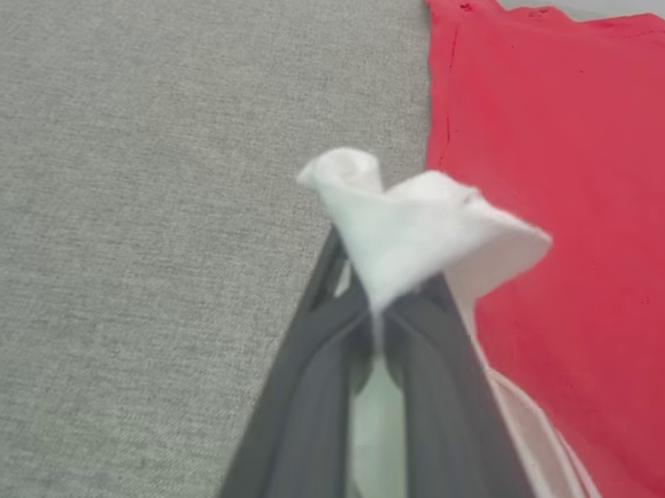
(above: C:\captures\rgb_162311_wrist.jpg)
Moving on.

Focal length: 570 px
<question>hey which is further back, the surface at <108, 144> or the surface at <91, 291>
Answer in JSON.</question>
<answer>{"estimate": "surface at <108, 144>"}</answer>
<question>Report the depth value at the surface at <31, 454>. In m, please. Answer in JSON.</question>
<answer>{"estimate_m": 0.172}</answer>
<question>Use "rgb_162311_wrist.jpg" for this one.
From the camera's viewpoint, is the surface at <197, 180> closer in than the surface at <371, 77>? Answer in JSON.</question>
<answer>{"estimate": true}</answer>
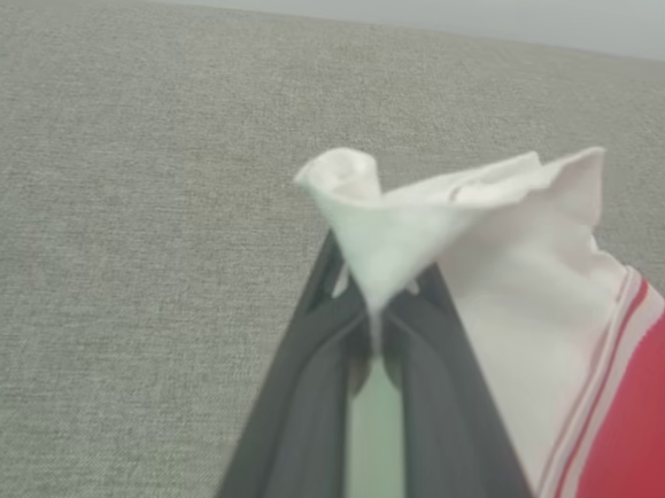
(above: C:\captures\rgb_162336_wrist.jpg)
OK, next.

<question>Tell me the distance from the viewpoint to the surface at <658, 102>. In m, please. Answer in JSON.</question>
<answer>{"estimate_m": 0.362}</answer>
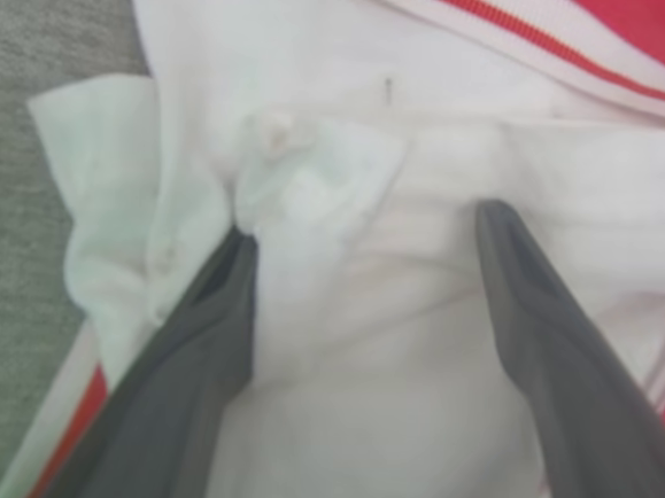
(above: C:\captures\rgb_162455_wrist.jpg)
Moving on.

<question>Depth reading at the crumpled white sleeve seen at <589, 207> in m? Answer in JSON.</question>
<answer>{"estimate_m": 0.101}</answer>
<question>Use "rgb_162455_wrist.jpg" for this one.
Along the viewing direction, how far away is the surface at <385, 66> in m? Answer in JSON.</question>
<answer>{"estimate_m": 0.104}</answer>
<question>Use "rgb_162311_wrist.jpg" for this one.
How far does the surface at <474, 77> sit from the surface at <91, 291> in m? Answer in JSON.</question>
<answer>{"estimate_m": 0.213}</answer>
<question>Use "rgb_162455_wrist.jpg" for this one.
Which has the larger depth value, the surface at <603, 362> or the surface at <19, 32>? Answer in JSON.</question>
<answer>{"estimate": "surface at <19, 32>"}</answer>
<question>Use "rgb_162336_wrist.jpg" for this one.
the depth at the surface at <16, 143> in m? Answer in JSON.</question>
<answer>{"estimate_m": 0.274}</answer>
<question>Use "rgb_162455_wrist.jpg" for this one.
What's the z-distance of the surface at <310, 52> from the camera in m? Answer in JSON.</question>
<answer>{"estimate_m": 0.101}</answer>
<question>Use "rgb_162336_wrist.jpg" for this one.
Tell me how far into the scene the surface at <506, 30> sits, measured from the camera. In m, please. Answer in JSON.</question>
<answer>{"estimate_m": 0.586}</answer>
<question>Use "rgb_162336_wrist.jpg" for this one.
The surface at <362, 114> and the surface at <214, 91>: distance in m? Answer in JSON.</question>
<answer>{"estimate_m": 0.083}</answer>
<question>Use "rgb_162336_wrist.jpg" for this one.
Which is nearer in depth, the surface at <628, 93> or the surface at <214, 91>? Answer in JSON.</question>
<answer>{"estimate": "surface at <214, 91>"}</answer>
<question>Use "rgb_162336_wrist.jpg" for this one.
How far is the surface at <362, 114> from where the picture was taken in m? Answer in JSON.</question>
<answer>{"estimate_m": 0.311}</answer>
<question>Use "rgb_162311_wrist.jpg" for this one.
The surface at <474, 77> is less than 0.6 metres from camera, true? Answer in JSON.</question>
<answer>{"estimate": true}</answer>
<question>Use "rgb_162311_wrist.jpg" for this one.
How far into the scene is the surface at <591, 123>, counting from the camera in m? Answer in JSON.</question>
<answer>{"estimate_m": 0.285}</answer>
